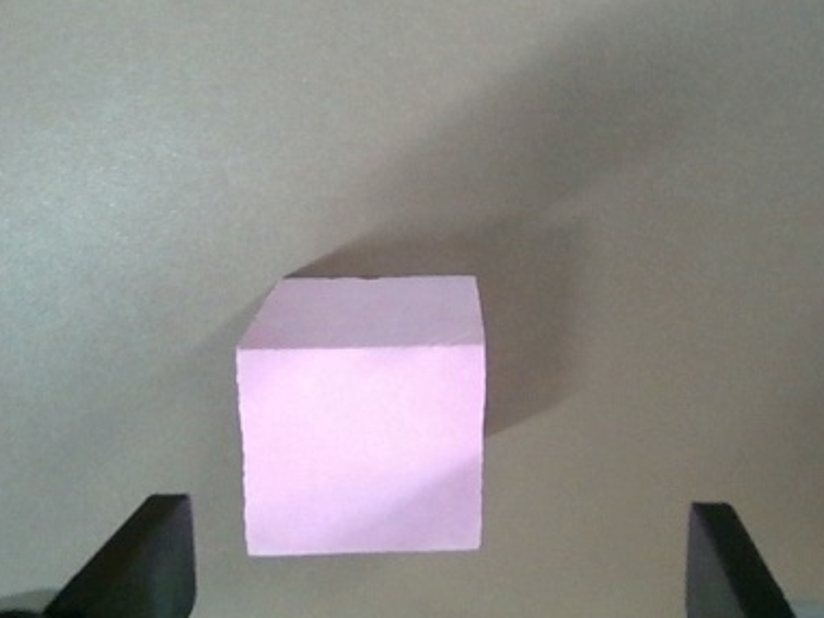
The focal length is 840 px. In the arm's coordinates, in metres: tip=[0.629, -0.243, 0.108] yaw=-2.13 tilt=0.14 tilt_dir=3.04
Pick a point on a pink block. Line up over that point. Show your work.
Pink block: at (363, 415)
Going straight down, the gripper lands at: (441, 424)
Offset right in the image ≈ -0.020 m
Offset up in the image ≈ 0.003 m
Image right, in the arm's axes = (cos(yaw), sin(yaw)) = (cos(-2.13), sin(-2.13)) = (-0.531, -0.848)
Image up, in the arm's axes = (-sin(yaw), cos(yaw)) = (0.848, -0.531)
Move = offset right × image right + offset up × image up = -0.020 × (-0.531, -0.848) + 0.003 × (0.848, -0.531) = (0.013, 0.015) m
New position = tip + move = (0.629, -0.243) + (0.013, 0.015) = (0.642, -0.228) m
Length of the move = √(0.013² + 0.015²) = 0.01985 m
Lined up already (within 0.02 m)? 0.01985 < 0.02, so yes
